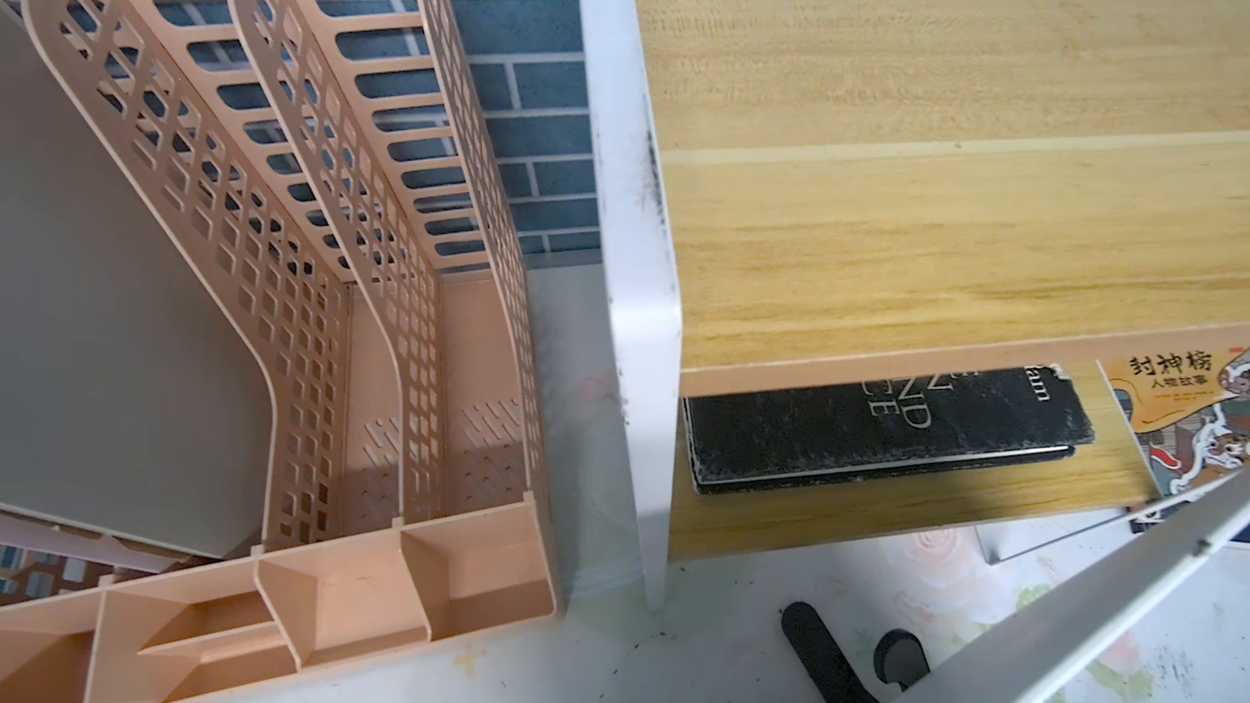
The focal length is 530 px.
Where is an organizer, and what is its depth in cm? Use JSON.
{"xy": [401, 555], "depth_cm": 32.5}
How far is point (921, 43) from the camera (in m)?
0.158
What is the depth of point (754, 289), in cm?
11.9
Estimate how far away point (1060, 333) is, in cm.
12.3
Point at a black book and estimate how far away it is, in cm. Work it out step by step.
Location: (972, 419)
Edge pixels: (689, 447), (1083, 409)
Size in pixels = sqrt((1083 - 689)^2 + (447 - 409)^2) = 396 px
Physical size: about 22.0 cm
Distance from the camera = focal length * physical size / size in pixels = 530 * 22.0 / 396 = 29.4 cm
